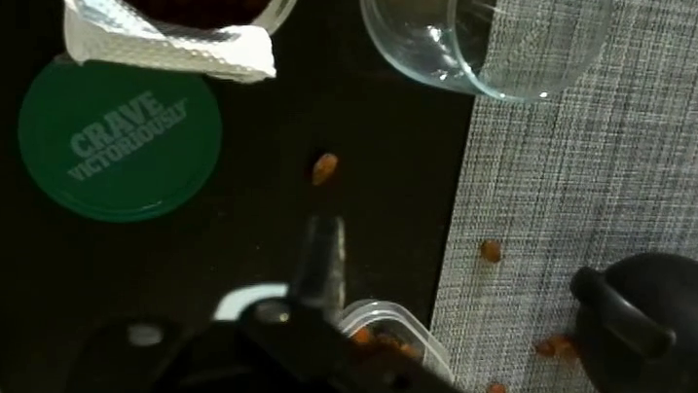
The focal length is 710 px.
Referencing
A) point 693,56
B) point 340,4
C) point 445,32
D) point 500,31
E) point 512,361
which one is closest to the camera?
point 445,32

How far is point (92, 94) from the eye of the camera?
0.328 m

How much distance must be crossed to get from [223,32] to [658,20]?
0.861 feet

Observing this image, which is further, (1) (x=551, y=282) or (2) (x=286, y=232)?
(1) (x=551, y=282)

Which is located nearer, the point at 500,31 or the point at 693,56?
the point at 500,31

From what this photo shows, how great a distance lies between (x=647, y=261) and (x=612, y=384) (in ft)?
0.255

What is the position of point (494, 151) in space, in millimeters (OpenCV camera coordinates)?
(82, -26, 399)

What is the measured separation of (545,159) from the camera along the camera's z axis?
412 mm

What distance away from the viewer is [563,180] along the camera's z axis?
421 mm

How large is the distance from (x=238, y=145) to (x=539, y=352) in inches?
9.55

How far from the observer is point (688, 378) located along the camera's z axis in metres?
0.365

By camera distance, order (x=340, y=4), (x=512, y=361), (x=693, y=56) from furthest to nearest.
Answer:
(x=512, y=361), (x=693, y=56), (x=340, y=4)

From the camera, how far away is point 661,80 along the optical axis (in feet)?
1.365

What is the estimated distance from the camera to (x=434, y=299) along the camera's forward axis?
427mm

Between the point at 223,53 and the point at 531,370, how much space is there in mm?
310

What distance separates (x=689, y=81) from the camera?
422 mm

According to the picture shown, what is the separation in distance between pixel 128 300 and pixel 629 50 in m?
0.307

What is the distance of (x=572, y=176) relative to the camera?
0.422 metres

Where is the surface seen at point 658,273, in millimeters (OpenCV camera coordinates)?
(182, 46, 412)

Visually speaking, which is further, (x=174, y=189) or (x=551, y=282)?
(x=551, y=282)

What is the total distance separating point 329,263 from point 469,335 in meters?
0.323

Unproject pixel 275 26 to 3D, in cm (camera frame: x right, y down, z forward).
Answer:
(-2.9, -6.7, 28.1)

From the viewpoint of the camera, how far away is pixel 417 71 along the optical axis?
0.317 meters
